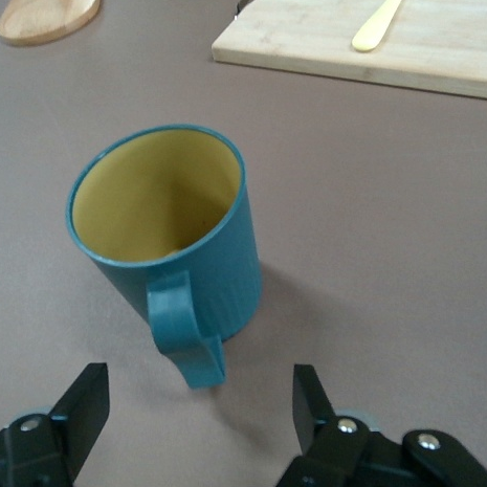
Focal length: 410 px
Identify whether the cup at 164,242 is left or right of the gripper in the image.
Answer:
It's left for the cup at 164,242.
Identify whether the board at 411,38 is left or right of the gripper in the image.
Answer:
It's right for the board at 411,38.
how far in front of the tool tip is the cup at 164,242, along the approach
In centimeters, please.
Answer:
Approximately 8.9cm.
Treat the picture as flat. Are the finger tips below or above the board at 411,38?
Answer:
The finger tips appear below the board at 411,38 in the picture.
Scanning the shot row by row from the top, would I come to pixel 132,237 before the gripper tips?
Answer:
Yes.
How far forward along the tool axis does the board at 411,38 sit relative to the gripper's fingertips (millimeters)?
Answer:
Looks like 203mm.
